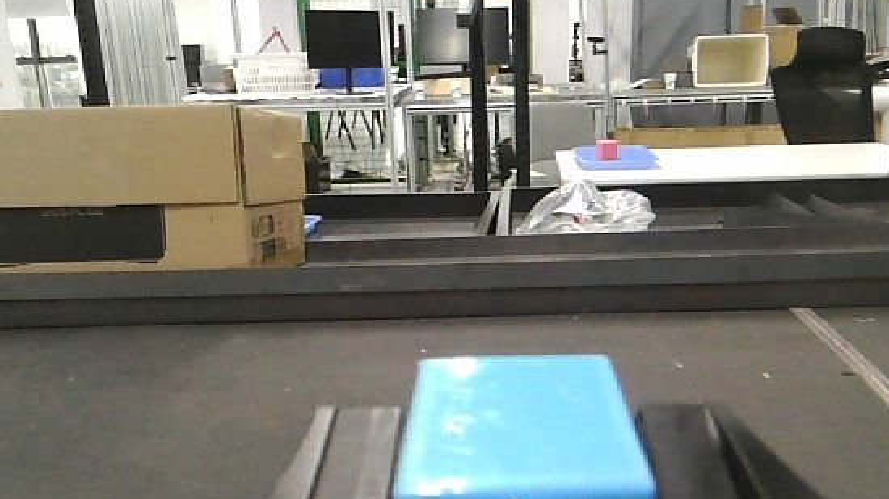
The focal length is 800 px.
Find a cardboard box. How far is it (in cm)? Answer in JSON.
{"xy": [170, 186], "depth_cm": 104.0}
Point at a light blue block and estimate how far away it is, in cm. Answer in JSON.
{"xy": [526, 493], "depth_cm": 8.3}
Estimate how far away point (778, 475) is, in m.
0.094
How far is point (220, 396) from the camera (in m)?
0.855
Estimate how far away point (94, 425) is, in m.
0.801
